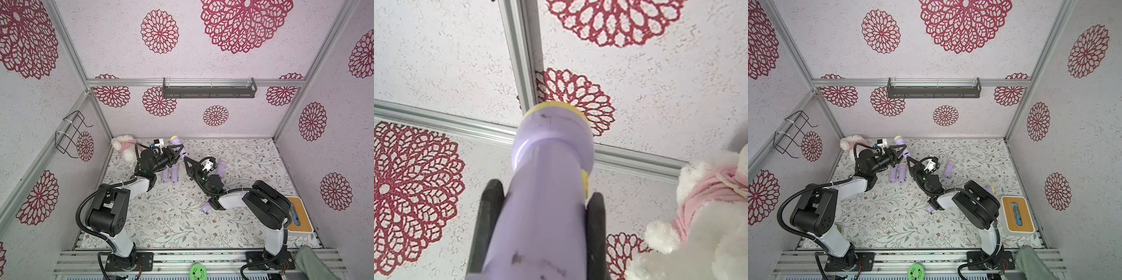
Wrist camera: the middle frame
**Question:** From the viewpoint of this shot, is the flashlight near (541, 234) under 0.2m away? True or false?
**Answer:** true

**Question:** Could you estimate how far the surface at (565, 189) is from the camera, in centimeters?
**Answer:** Depth: 12.4cm.

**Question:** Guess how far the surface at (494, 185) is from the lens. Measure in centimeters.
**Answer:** I'd estimate 12.5cm.

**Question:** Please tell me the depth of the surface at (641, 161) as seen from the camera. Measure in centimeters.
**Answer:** Depth: 72.5cm.

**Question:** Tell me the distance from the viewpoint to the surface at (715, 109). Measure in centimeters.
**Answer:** It's about 56.2cm away.

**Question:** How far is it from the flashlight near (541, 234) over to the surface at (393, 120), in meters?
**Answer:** I'd say 0.855m.

